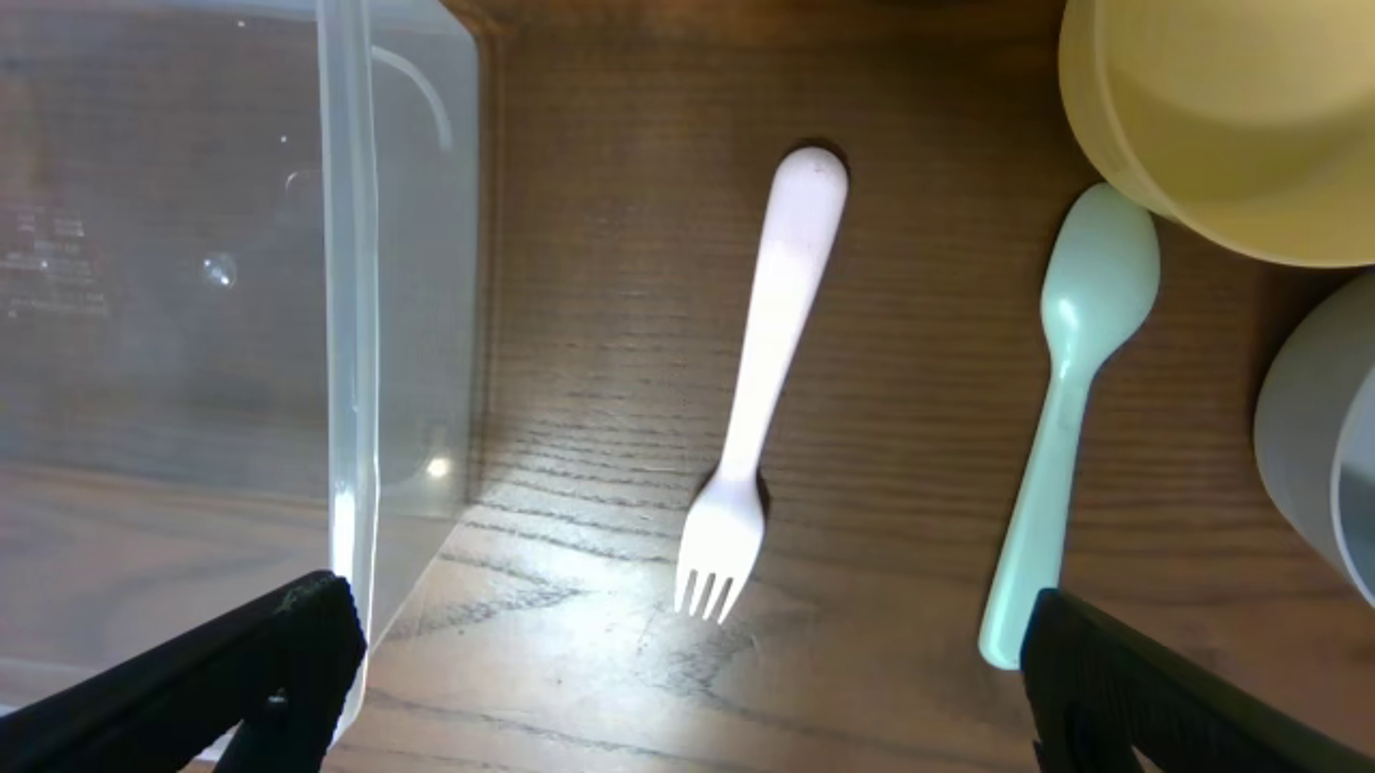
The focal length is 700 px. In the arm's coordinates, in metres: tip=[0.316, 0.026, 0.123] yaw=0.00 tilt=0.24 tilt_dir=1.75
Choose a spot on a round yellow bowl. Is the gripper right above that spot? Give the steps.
Round yellow bowl: pixel (1214, 86)
Spot straight below the gripper: (702, 411)
Offset right in the image ≈ 0.146 m
Offset up in the image ≈ 0.098 m
Image right, in the arm's axes = (cos(yaw), sin(yaw)) = (cos(0.00), sin(0.00)) = (1.000, 0.000)
Image up, in the arm's axes = (-sin(yaw), cos(yaw)) = (0.000, 1.000)
Move = offset right · image right + offset up · image up = 0.146 · (1.000, 0.000) + 0.098 · (0.000, 1.000) = (0.146, 0.098) m
Target = tip + move = (0.316, 0.026) + (0.146, 0.098) = (0.462, 0.124) m
Length of the move = √(0.146² + 0.098²) = 0.176 m
Lined up (within 0.02 m)? 0.176 ≥ 0.02, so no
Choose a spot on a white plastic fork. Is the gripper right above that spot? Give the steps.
White plastic fork: pixel (722, 529)
Spot straight below the gripper: (702, 411)
Offset right in the image ≈ 0.007 m
Offset up in the image ≈ -0.037 m
Image right, in the arm's axes = (cos(yaw), sin(yaw)) = (cos(0.00), sin(0.00)) = (1.000, 0.000)
Image up, in the arm's axes = (-sin(yaw), cos(yaw)) = (0.000, 1.000)
Move = offset right · image right + offset up · image up = 0.007 · (1.000, 0.000) + (-0.037) · (0.000, 1.000) = (0.007, -0.037) m
Target = tip + move = (0.316, 0.026) + (0.007, -0.037) = (0.323, -0.011) m
Length of the move = √(0.007² + (-0.037)²) = 0.038 m
Lined up (within 0.02 m)? 0.038 ≥ 0.02, so no
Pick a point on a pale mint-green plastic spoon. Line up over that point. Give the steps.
Pale mint-green plastic spoon: pixel (1101, 288)
Spot straight below the gripper: (702, 411)
Offset right in the image ≈ 0.117 m
Offset up in the image ≈ 0.041 m
Image right, in the arm's axes = (cos(yaw), sin(yaw)) = (cos(0.00), sin(0.00)) = (1.000, 0.000)
Image up, in the arm's axes = (-sin(yaw), cos(yaw)) = (0.000, 1.000)
Move = offset right · image right + offset up · image up = 0.117 · (1.000, 0.000) + 0.041 · (0.000, 1.000) = (0.117, 0.041) m
Target = tip + move = (0.316, 0.026) + (0.117, 0.041) = (0.433, 0.067) m
Length of the move = √(0.117² + 0.041²) = 0.124 m
Lined up before the move (within 0.02 m)? 0.124 ≥ 0.02, so no
